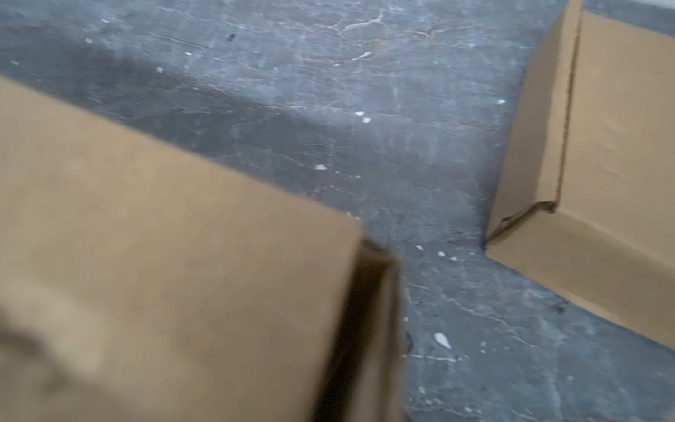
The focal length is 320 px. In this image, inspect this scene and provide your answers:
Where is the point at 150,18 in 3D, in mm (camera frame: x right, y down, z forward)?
(-165, -159, 266)

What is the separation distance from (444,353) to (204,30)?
0.291 meters

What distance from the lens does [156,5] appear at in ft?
0.898

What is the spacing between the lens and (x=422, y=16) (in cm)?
29.2

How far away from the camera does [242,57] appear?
0.256m

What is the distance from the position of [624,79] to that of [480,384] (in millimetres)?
182

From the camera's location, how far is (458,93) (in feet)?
0.845

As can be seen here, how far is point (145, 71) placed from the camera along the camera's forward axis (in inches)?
9.51

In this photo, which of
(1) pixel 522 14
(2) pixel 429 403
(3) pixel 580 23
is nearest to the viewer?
(2) pixel 429 403

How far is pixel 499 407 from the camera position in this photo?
0.172 m

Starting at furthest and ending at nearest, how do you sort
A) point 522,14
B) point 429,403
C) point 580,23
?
1. point 522,14
2. point 580,23
3. point 429,403

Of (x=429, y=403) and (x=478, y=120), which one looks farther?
(x=478, y=120)

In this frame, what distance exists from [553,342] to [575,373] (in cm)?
1.6

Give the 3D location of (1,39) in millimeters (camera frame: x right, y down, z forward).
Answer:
(-284, -137, 244)

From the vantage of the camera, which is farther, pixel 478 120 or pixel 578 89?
pixel 478 120

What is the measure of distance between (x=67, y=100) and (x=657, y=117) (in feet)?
1.248

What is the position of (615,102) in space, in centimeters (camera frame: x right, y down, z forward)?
(15.3, -5.6, 19.2)

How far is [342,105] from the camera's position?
24.4cm

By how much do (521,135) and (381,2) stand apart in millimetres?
174

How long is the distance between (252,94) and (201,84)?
42 millimetres

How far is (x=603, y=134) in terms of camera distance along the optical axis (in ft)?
0.594

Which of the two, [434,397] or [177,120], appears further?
[177,120]

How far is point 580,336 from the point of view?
19.1 centimetres
